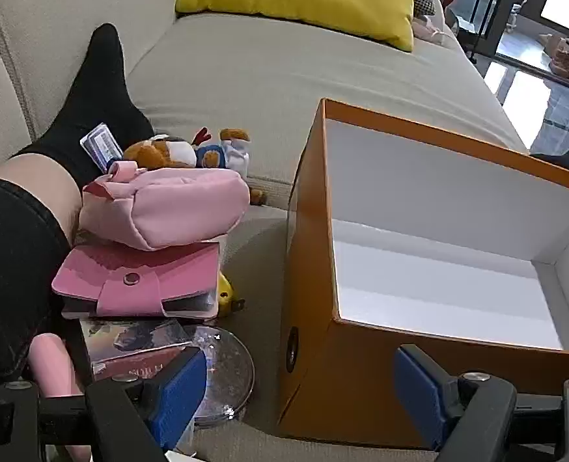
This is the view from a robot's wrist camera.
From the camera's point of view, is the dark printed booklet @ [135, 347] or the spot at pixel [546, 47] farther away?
the spot at pixel [546, 47]
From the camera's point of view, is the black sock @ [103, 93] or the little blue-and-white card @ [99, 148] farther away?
the black sock
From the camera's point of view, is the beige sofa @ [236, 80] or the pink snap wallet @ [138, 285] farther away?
the beige sofa
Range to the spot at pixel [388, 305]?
35.5 centimeters
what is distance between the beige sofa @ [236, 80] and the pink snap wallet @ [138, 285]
39.2 centimeters
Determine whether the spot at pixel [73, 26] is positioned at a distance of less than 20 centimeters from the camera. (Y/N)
N
